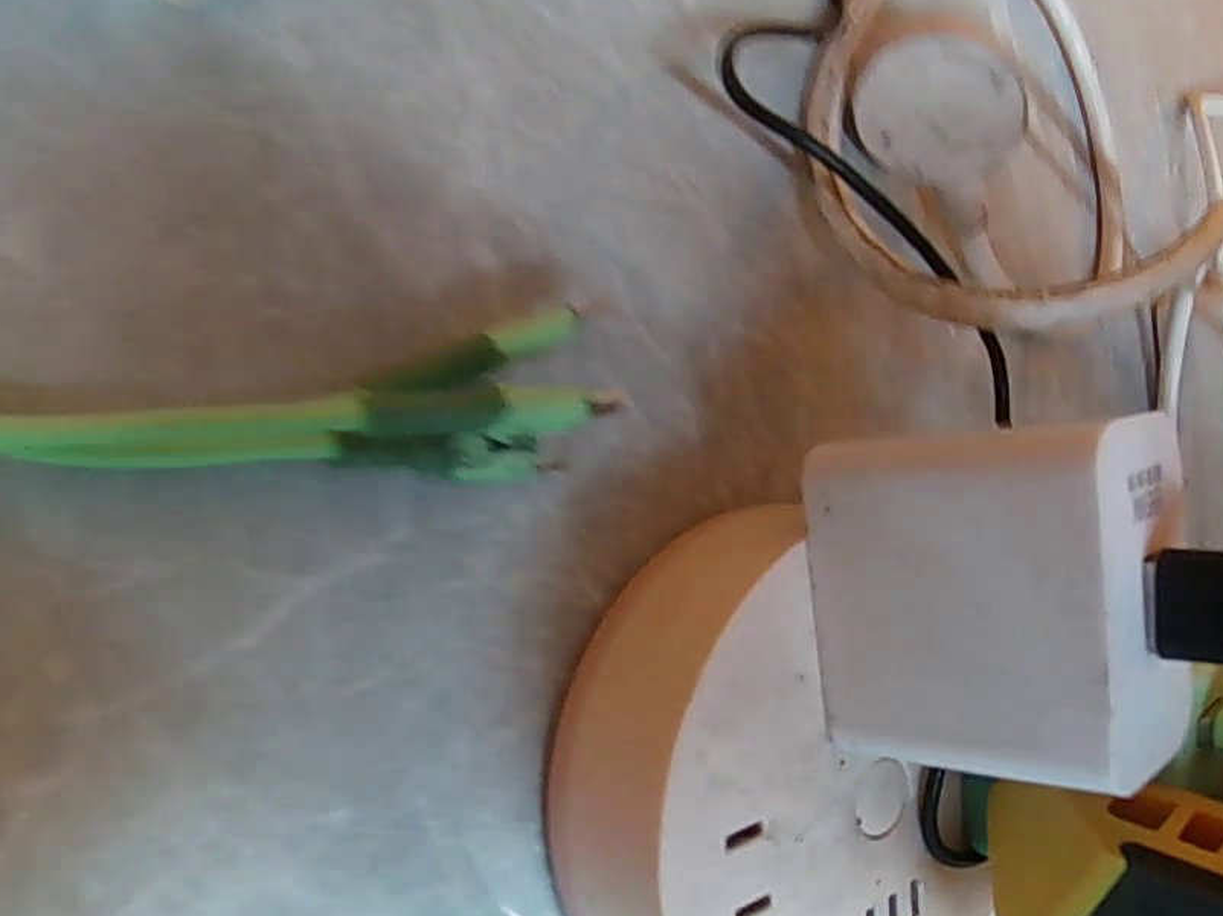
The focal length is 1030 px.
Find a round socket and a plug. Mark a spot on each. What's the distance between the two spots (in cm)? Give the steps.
Round socket: at (752, 872), depth ≈ 14.4 cm
Plug: at (987, 598), depth ≈ 12.7 cm
Offset across the image ≈ 5.1 cm
Depth offset = 14.4 − 12.7 = 1.7 cm
Distance = √(offset across the image² + depth offset²) = √(5.1² + 1.7²) = 5.4 cm
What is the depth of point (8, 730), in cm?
10.2
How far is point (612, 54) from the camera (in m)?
0.165
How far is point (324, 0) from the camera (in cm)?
12.8
